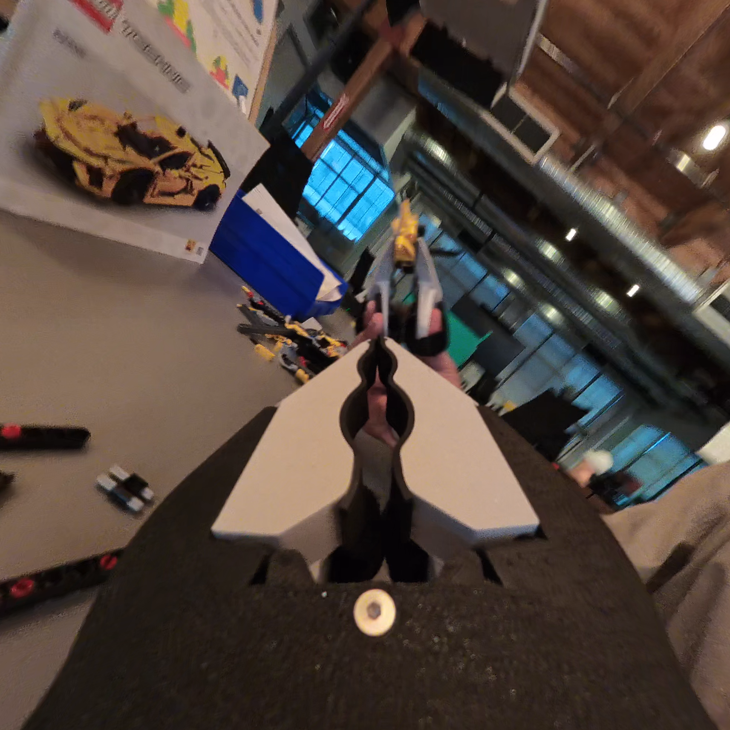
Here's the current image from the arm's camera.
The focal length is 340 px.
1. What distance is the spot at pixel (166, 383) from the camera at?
0.25 meters.
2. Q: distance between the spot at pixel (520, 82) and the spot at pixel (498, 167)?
1.07 meters.
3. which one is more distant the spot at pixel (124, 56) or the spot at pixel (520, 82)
The spot at pixel (520, 82).
